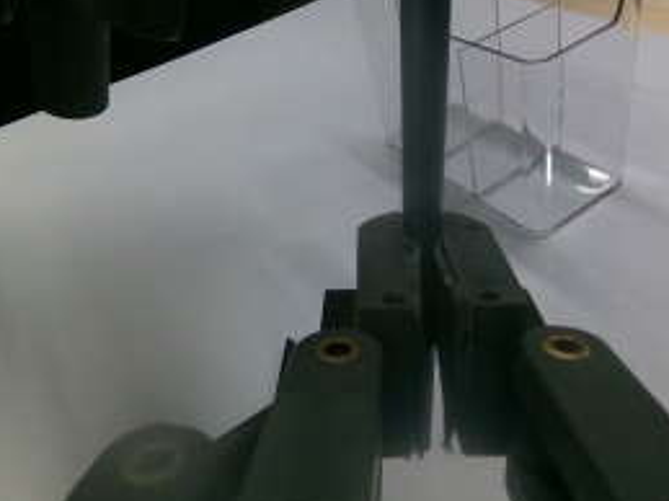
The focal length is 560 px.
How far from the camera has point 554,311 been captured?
8.51 inches

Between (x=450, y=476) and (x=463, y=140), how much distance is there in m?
0.15

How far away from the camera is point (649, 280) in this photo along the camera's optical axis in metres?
0.21

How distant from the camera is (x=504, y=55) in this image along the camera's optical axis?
201mm

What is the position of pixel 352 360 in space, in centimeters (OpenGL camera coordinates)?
(0.2, -1.3, -6.6)

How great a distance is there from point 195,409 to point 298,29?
39.1cm

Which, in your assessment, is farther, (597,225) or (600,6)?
(597,225)

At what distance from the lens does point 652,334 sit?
19.7cm

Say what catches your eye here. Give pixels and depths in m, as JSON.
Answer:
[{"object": "pen", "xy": [424, 73], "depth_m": 0.076}]

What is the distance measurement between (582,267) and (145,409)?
7.37 inches

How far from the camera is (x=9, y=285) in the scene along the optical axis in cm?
32.2

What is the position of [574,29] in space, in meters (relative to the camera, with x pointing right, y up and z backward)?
(0.105, 0.096, -0.234)

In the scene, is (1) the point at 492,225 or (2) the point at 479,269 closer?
(2) the point at 479,269

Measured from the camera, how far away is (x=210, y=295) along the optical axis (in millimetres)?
273

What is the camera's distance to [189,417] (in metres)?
0.22

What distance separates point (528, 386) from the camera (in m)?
0.06

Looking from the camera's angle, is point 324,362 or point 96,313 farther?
point 96,313

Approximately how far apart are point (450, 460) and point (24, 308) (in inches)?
9.22
